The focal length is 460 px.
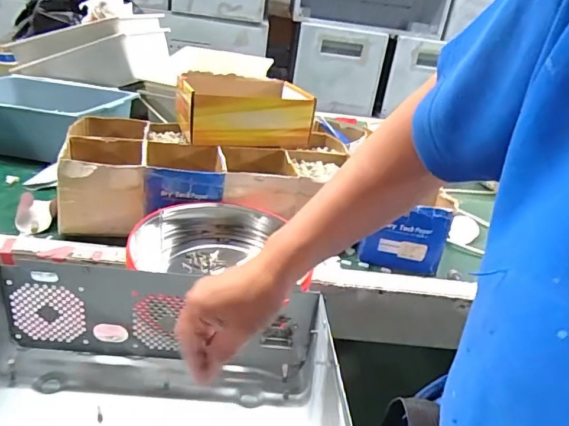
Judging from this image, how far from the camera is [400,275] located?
0.72m

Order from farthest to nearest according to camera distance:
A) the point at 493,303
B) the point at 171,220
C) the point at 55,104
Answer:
the point at 55,104, the point at 171,220, the point at 493,303

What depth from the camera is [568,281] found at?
149mm

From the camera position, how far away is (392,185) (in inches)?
13.81

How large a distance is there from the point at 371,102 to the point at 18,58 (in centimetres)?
112.7

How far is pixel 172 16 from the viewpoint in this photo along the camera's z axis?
4.930ft

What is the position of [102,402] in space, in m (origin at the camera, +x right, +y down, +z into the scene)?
(-0.176, 0.183, 0.436)

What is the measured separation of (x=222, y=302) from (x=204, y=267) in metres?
0.32

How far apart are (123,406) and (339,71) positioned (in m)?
1.43

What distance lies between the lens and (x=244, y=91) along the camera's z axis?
3.068ft

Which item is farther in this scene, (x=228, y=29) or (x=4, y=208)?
(x=228, y=29)

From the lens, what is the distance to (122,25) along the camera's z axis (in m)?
1.08

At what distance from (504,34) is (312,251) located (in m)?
0.19

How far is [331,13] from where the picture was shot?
5.773 feet

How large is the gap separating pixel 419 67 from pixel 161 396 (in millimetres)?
1494

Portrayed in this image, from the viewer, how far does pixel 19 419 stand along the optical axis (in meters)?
0.41

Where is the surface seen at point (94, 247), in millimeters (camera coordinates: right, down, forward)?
(-281, 51, 664)

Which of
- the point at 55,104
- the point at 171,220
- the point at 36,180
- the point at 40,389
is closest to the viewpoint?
the point at 40,389

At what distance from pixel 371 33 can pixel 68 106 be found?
1052mm

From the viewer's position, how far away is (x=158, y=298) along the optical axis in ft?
1.53

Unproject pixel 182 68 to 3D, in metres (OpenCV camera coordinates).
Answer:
(-0.300, -0.428, 1.337)

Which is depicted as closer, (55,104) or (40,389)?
(40,389)
